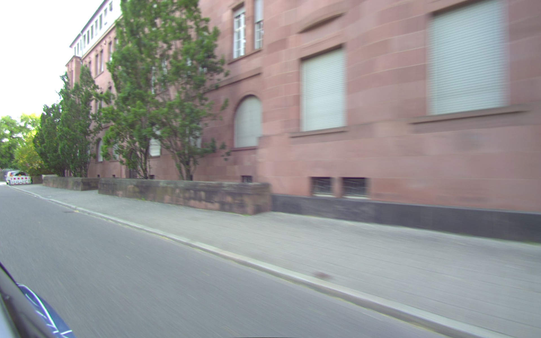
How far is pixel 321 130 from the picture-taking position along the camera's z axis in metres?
7.90

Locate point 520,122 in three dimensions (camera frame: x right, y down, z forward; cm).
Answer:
(458, -80, 507)

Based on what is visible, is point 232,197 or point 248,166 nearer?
point 232,197

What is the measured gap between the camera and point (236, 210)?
8.99m

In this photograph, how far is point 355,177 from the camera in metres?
7.23

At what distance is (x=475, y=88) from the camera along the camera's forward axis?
19.2 feet

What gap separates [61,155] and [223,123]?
23621mm

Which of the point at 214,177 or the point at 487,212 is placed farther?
the point at 214,177

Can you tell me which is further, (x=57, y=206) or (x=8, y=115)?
(x=8, y=115)

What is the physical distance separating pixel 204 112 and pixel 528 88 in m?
10.0

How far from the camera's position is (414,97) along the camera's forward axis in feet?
21.2

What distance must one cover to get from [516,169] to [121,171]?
1014 inches

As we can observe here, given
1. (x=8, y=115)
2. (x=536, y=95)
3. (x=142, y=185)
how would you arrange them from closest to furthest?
(x=536, y=95) → (x=142, y=185) → (x=8, y=115)

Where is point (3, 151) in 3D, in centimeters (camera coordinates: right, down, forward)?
(-6343, -395, 6792)

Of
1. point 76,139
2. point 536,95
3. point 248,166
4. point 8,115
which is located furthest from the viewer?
point 8,115

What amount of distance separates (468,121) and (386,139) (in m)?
1.63

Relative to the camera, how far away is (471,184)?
18.2 ft

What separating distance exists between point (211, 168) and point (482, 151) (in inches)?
471

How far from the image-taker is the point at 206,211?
33.3 feet

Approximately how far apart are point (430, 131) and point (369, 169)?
1.56m

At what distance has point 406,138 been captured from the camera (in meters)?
6.40

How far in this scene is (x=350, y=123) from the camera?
755 centimetres

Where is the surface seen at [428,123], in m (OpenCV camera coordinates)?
(3.54, -0.94, 6.13)
